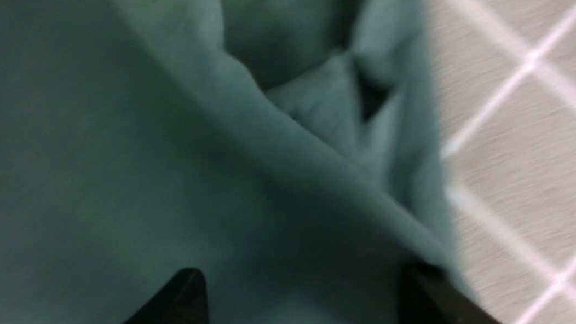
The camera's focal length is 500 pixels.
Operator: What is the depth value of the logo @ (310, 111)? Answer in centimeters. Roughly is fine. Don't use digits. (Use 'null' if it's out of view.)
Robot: null
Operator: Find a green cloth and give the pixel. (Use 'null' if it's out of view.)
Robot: (64, 160)
